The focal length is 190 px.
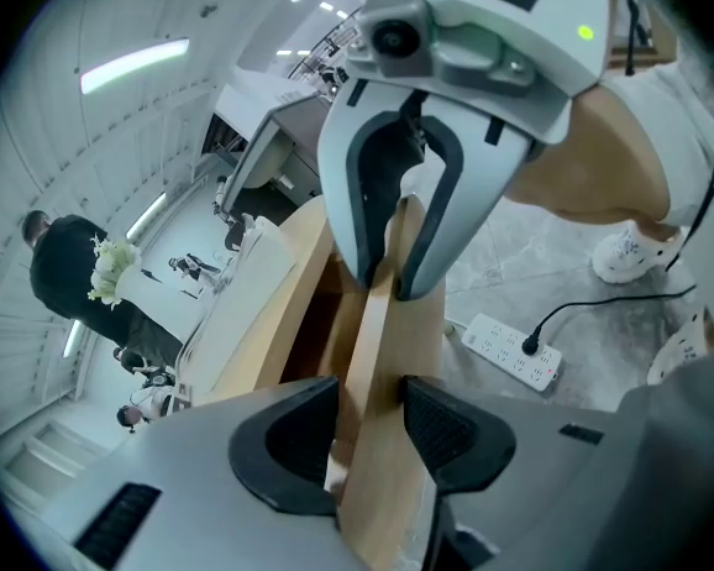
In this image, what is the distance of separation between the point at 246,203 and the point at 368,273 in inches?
54.38

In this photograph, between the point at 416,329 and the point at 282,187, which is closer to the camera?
the point at 416,329

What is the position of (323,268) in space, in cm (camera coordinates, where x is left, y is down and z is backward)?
(2.8, -1.4, -15.2)

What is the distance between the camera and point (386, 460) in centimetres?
8.5

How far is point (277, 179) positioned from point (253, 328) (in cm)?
112.8

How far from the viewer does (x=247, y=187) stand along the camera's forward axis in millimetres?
914

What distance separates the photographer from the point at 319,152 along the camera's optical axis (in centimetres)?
8.6

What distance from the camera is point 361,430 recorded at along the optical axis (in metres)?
0.07

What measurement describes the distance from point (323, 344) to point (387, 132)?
8.07 inches

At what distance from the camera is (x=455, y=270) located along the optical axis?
1.833ft

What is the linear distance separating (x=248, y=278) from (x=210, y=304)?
4.3cm

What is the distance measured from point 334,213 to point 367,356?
7.9 centimetres

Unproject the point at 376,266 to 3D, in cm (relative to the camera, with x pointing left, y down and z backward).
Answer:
(-1.1, -1.1, -10.5)

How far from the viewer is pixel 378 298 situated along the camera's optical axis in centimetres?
10.8

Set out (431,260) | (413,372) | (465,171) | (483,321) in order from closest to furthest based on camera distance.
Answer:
(465,171) → (431,260) → (413,372) → (483,321)

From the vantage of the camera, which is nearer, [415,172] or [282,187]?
[415,172]

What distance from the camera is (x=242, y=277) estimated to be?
0.457 ft

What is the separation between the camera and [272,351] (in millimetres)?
107

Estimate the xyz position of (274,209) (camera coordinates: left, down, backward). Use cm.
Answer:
(61.5, -56.4, -128.2)

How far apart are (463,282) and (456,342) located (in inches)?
7.51

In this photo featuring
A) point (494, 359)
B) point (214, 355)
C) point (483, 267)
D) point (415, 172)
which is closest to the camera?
point (214, 355)

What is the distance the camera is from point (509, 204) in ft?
1.71

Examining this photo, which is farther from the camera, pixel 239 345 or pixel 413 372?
pixel 239 345
